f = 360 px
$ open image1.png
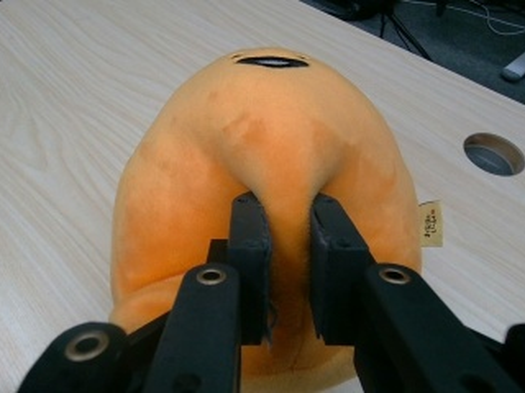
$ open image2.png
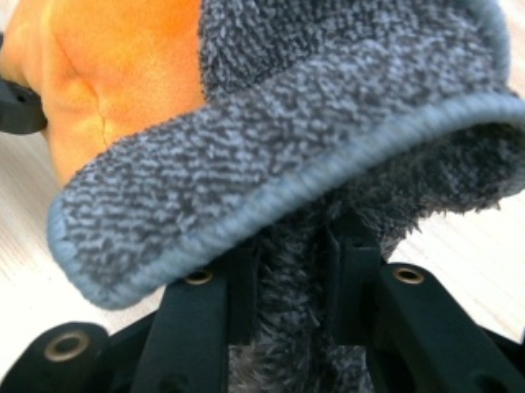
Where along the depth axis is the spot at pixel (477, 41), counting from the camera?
The distance from the camera to the spot at pixel (477, 41) is 2.9 inches.
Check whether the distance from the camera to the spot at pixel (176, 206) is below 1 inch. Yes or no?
no
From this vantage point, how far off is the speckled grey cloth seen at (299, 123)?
Seen from the camera, the speckled grey cloth seen at (299, 123) lies at a depth of 2.7 inches.
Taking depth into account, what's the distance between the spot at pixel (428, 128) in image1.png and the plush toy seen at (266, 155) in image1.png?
The plush toy seen at (266, 155) in image1.png lies at a distance from the spot at pixel (428, 128) in image1.png of about 11.2 inches.
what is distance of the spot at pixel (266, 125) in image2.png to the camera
From the lens, the spot at pixel (266, 125) in image2.png is about 2.7 inches away.
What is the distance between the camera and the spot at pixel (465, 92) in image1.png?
The range from the camera to the spot at pixel (465, 92) in image1.png is 14.2 inches.
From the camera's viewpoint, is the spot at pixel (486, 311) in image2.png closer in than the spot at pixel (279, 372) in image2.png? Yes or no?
no
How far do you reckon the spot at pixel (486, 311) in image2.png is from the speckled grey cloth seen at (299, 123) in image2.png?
The real-world distance between the spot at pixel (486, 311) in image2.png and the speckled grey cloth seen at (299, 123) in image2.png is approximately 6.6 inches.
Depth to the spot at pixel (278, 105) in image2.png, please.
From the lens, the spot at pixel (278, 105) in image2.png is about 2.7 inches away.
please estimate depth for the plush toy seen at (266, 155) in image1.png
The plush toy seen at (266, 155) in image1.png sits 3.7 inches from the camera.
